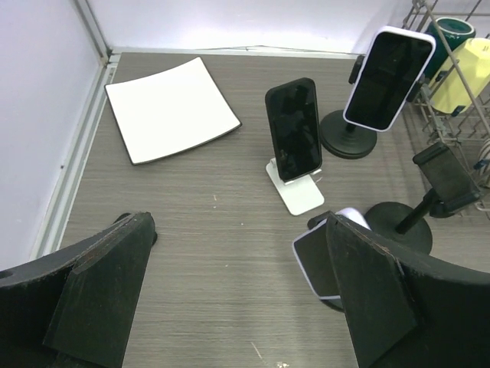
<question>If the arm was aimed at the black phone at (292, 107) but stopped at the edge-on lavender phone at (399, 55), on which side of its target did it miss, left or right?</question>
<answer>right</answer>
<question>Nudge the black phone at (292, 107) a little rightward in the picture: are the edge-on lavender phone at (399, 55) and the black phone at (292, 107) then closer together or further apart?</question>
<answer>closer together</answer>
